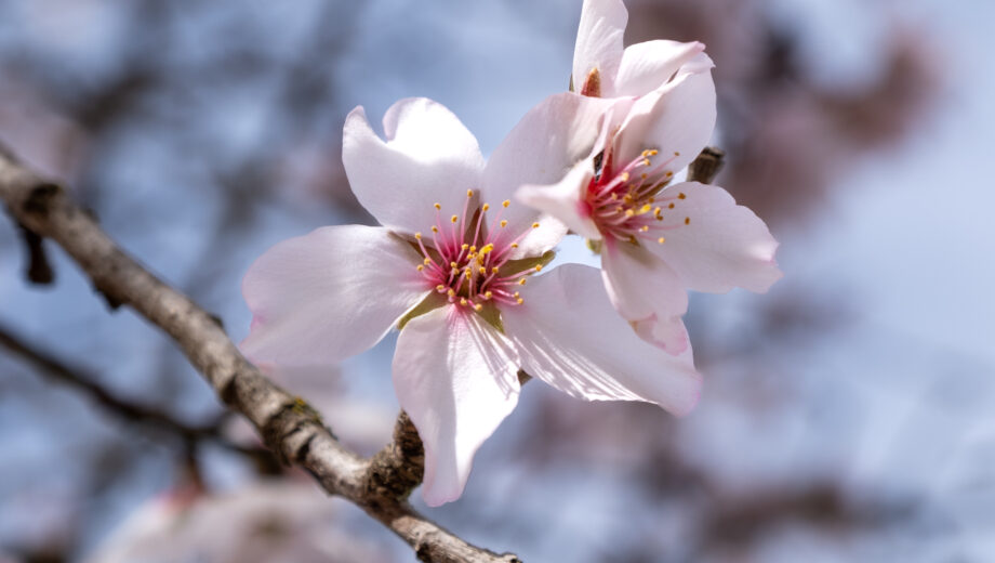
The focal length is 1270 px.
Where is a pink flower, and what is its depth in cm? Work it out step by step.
Location: (456, 282)
Edge pixels: (317, 230), (697, 395)
Size in the image = √((697 - 317)² + (395 - 230)²) = 414 px
Actual size ≈ 3.9 cm
Depth = focal length × actual size / size in the image = 1270 × 3.9 / 414 = 12.0 cm
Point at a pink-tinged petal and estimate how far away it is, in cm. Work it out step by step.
Location: (453, 391)
Edge pixels: (447, 501), (455, 306)
Size in the image = √((455 - 447)² + (501 - 306)²) = 195 px
Actual size ≈ 1.8 cm
Depth = focal length × actual size / size in the image = 1270 × 1.8 / 195 = 11.7 cm
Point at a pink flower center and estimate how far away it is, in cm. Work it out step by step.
Location: (474, 257)
Edge pixels: (415, 233), (522, 285)
Size in the image = √((522 - 415)² + (285 - 233)²) = 119 px
Actual size ≈ 1.2 cm
Depth = focal length × actual size / size in the image = 1270 × 1.2 / 119 = 12.8 cm
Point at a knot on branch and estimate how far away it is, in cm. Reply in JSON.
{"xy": [397, 465], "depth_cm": 12.4}
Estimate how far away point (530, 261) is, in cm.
12.6
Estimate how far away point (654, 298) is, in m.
0.113
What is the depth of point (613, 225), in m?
0.119
